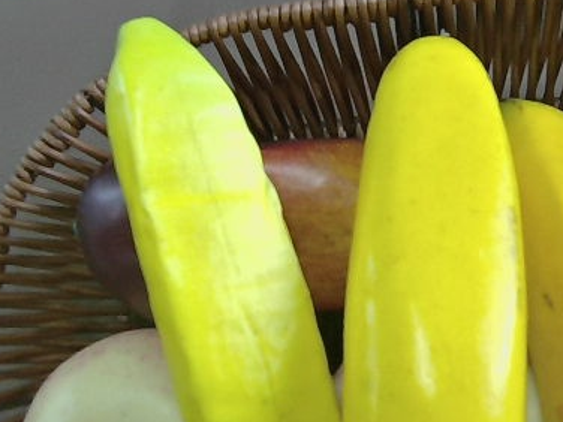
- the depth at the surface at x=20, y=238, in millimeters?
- Approximately 244 millimeters.
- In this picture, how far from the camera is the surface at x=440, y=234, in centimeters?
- Somewhere near 13.5 centimeters.
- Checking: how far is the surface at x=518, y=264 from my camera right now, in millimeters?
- The camera is 137 millimeters from the surface at x=518, y=264.
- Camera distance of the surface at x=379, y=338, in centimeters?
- Maybe 13.1 centimeters.
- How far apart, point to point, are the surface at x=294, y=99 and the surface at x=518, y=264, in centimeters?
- Just about 12.3 centimeters.
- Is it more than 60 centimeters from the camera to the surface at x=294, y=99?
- No
